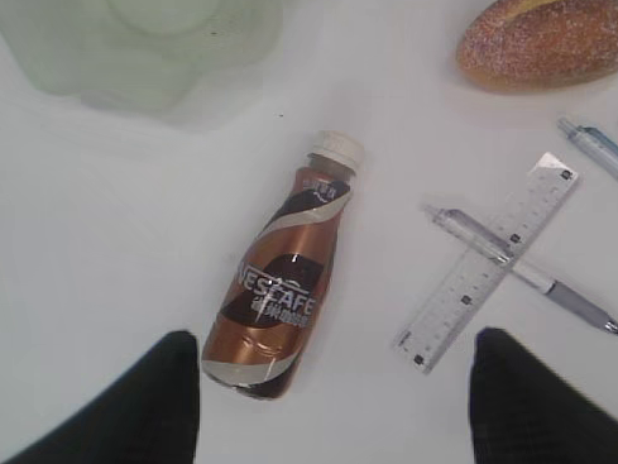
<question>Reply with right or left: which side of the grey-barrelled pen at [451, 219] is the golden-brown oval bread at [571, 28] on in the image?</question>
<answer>right</answer>
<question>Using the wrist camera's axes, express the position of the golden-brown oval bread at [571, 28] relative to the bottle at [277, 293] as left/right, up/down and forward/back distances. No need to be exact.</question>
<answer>right: 0.17 m, up: 0.15 m and back: 0.01 m</answer>
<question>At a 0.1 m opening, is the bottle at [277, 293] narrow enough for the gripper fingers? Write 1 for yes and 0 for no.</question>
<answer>1</answer>
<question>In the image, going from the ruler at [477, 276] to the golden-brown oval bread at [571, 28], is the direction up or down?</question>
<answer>up</answer>
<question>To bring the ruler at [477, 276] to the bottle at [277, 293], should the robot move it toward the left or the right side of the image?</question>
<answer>left</answer>
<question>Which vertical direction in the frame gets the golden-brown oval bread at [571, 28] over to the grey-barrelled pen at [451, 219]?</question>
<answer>down</answer>
